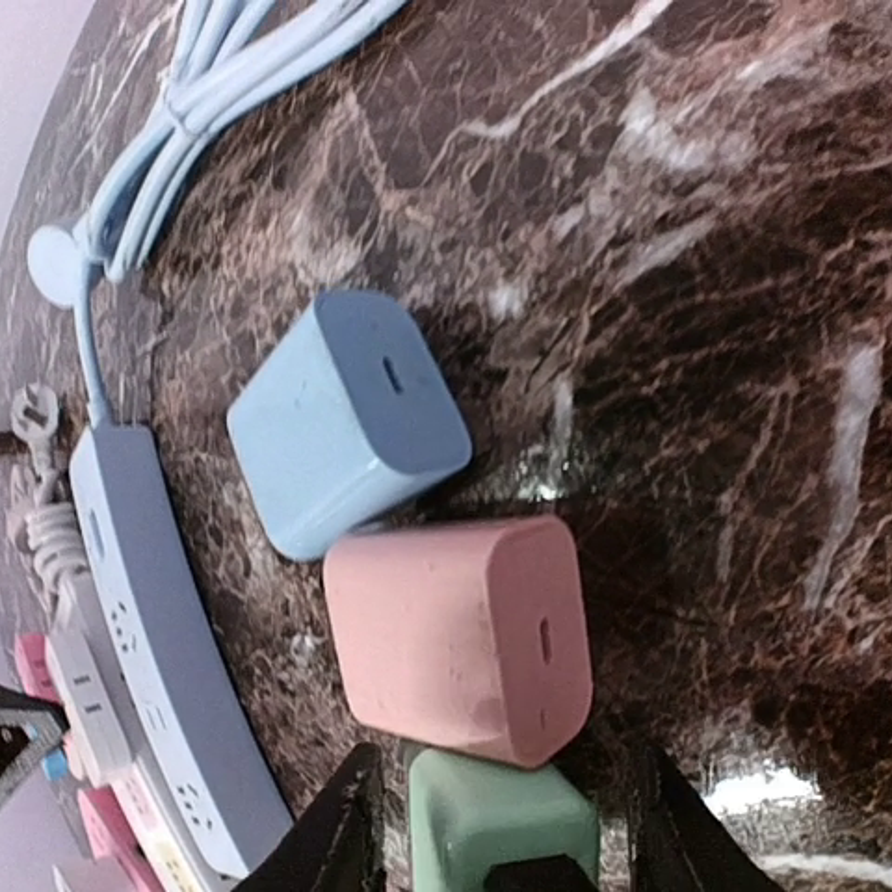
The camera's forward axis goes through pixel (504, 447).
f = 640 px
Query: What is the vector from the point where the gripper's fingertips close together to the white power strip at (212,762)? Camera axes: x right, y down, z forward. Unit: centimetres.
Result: [-9.8, 5.4, 8.7]
